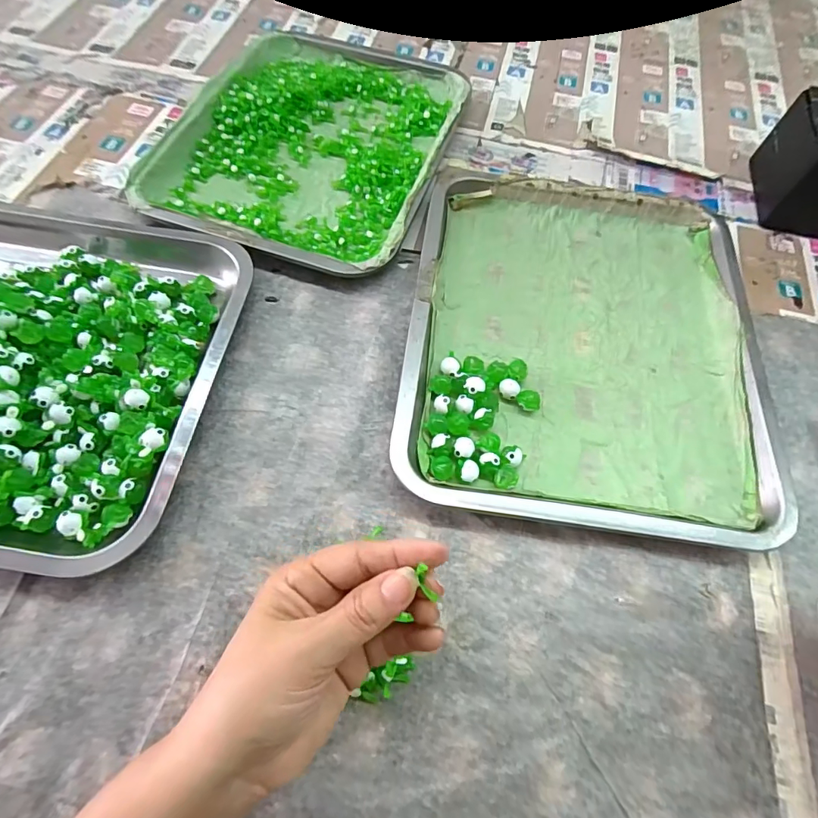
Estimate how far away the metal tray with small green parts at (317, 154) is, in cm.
45.8
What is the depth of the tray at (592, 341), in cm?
36.3
